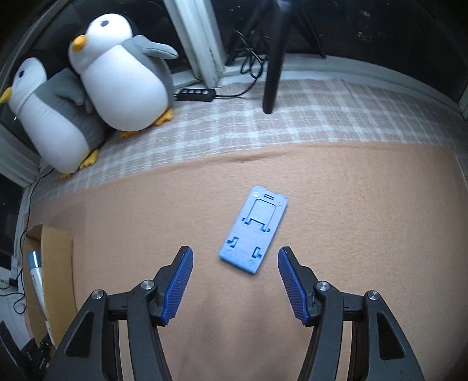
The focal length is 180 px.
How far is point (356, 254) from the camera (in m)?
0.141
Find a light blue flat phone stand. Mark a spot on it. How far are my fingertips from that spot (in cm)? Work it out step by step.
Where the fingertips would meet: pixel (236, 253), depth ≈ 12.9 cm
Light blue flat phone stand: pixel (253, 230), depth ≈ 16.1 cm
Ahead = object depth − fingertip depth = 16.1 − 12.9 = 3.2 cm
Right of the fingertips ≈ 1.6 cm
Down from the fingertips ≈ -1.3 cm
Distance = √(ahead² + right² + down²) = √(3.2² + 1.6² + (-1.3)²) = 3.8 cm
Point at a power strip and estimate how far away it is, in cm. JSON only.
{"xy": [196, 95], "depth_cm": 24.3}
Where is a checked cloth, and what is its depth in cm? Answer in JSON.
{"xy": [292, 123], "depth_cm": 20.5}
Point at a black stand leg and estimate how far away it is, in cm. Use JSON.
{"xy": [273, 58], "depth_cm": 15.7}
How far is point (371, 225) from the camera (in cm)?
14.6
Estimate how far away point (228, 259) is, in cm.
15.4
